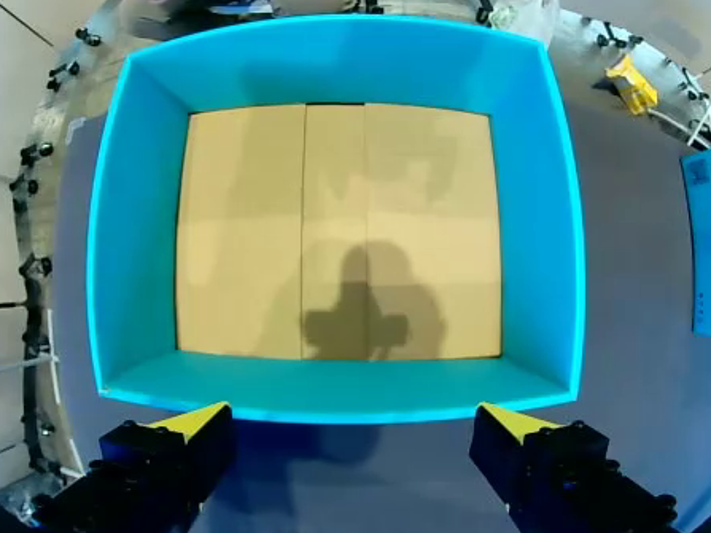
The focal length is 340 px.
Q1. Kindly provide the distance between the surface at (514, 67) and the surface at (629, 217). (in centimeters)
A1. That's roughly 27.7cm.

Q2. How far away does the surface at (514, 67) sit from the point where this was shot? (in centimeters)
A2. It's roughly 24.8cm from the lens.

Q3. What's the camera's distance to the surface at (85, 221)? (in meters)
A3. I'd say 0.344m.

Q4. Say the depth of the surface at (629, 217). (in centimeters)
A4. Maybe 34.9cm.

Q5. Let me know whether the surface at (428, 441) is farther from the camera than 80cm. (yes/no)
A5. no

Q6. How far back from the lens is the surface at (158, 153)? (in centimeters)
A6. Close to 29.1cm.

